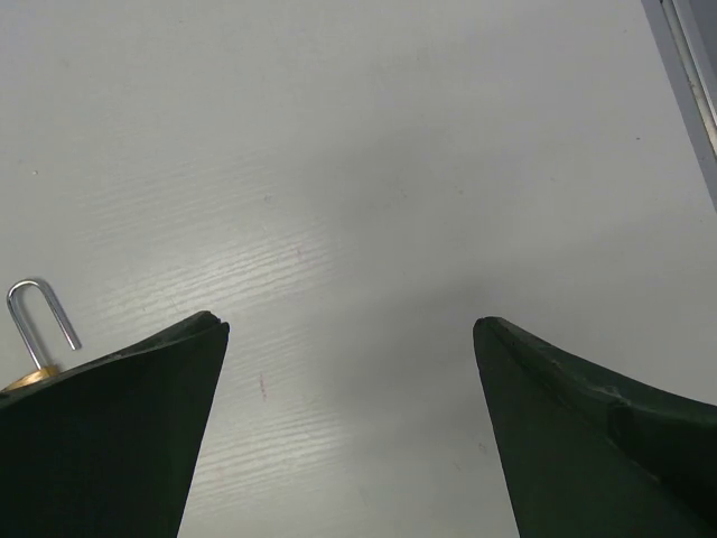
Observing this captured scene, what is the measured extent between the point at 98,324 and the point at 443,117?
24.9 cm

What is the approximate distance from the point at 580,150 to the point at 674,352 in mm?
139

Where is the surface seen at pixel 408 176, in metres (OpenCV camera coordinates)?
(0.033, -0.056, 0.275)

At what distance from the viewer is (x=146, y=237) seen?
0.27 meters

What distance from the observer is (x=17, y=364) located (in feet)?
0.86

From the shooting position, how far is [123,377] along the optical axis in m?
0.09

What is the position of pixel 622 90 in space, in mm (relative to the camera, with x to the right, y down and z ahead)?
(172, -113, 281)

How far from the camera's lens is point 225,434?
0.866 ft

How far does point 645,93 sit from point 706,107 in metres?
0.05

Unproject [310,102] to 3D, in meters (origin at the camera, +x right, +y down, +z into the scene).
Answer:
(-0.028, -0.103, 0.277)

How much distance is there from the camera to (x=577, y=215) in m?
0.28

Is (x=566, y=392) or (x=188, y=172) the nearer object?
(x=566, y=392)

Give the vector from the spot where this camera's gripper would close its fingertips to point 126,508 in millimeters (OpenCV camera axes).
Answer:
(-43, 29, -64)

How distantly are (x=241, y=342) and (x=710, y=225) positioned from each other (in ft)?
1.00

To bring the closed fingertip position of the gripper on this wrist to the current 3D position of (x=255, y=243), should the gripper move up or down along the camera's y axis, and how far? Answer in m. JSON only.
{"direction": "up", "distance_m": 0.032}

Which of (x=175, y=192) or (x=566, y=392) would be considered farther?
(x=175, y=192)

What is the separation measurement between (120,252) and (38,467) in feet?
0.77

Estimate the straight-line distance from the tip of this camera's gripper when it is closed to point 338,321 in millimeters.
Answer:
121

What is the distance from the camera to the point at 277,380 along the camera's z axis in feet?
0.87

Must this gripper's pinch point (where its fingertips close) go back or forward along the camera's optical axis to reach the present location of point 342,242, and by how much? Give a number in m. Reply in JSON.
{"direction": "forward", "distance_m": 0.122}

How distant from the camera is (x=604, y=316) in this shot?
27.2 centimetres

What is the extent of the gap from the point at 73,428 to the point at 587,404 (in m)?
0.09

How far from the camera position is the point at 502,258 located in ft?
0.90

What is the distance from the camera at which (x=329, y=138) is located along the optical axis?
0.904 ft
